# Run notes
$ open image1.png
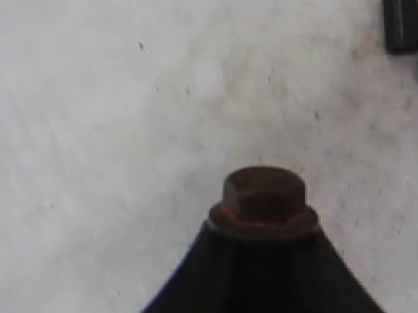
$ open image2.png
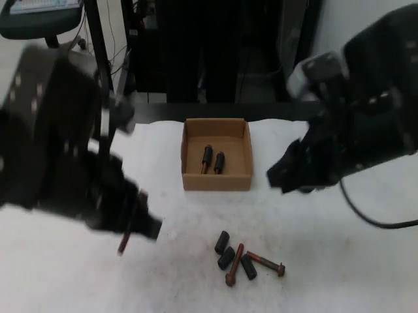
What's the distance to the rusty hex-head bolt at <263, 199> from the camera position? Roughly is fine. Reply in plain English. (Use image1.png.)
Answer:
About 4 in from the camera.
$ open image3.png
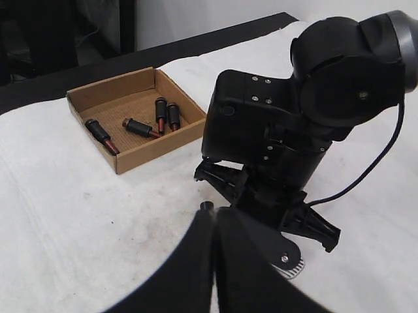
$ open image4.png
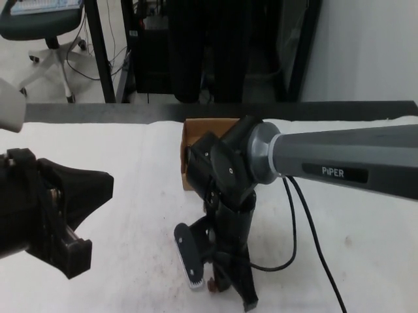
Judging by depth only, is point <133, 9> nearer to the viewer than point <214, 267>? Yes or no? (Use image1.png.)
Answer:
No.
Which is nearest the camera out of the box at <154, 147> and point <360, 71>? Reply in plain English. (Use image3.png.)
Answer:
Point <360, 71> is nearer the lens.
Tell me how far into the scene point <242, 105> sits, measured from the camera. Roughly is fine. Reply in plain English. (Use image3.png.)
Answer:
It's roughly 10 in from the lens.
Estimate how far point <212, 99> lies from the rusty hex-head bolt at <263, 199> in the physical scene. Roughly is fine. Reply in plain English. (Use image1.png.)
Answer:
~7 in
